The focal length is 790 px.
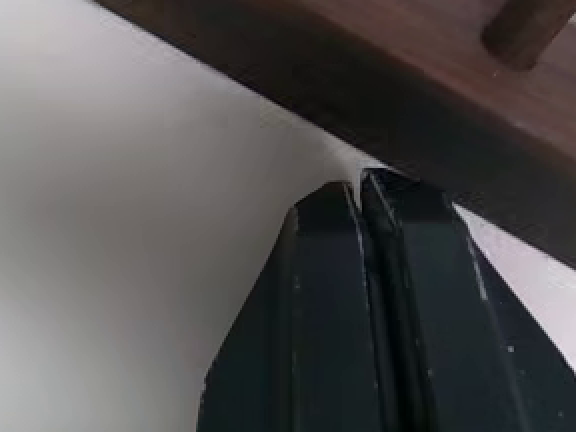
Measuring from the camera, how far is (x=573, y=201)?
0.329 feet

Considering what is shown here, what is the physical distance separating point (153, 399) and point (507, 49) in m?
0.060

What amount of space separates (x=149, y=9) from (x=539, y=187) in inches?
2.24

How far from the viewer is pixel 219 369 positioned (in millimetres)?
67

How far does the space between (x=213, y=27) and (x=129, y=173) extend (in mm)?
23

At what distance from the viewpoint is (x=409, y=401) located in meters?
0.063

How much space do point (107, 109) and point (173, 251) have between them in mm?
21

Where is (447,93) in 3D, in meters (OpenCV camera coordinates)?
(0.019, -0.015, 0.095)

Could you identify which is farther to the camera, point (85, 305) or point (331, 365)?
point (85, 305)

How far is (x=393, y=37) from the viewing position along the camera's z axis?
9.5 cm

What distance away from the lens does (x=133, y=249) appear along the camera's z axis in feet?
0.318

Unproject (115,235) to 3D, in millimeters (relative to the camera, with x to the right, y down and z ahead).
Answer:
(-21, 2, 97)

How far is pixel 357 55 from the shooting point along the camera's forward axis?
0.096 metres

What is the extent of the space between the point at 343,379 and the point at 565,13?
5.3cm

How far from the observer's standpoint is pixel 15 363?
0.089 metres

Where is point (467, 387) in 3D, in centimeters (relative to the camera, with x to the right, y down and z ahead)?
(1.4, 1.3, 6.2)

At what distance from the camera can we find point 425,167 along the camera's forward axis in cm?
10.4

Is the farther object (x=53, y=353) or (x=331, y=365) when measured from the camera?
(x=53, y=353)

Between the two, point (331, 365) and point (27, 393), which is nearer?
point (331, 365)

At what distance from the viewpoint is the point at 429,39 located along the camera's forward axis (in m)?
0.097
